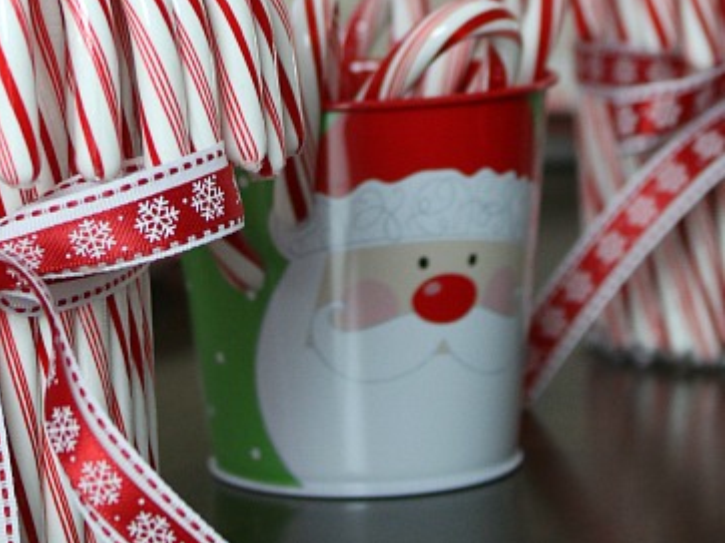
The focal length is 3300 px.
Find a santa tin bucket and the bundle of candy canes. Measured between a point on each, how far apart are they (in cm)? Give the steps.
Santa tin bucket: at (383, 303), depth ≈ 74.0 cm
Bundle of candy canes: at (421, 47), depth ≈ 75.3 cm
Difference across the image ≈ 5.8 cm
Depth difference = 75.3 − 74.0 = 1.3 cm
Total distance = √(difference across the image² + depth difference²) = √(5.8² + 1.3²) = 5.9 cm
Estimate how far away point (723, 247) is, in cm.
83.3
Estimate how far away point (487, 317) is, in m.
0.750
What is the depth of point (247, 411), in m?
0.754
